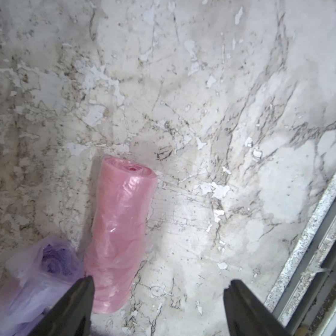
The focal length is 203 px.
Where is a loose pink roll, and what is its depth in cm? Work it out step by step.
Location: (120, 232)
Edge pixels: (91, 232), (144, 242)
Span in pixels = sqrt((144 - 91)^2 + (242 - 232)^2) = 54 px
True span ≈ 3.6 cm
Depth = focal length * true span / span in pixels = 203 * 3.6 / 54 = 13.5 cm
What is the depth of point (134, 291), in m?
0.171
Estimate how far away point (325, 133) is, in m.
0.141
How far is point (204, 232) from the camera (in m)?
0.158
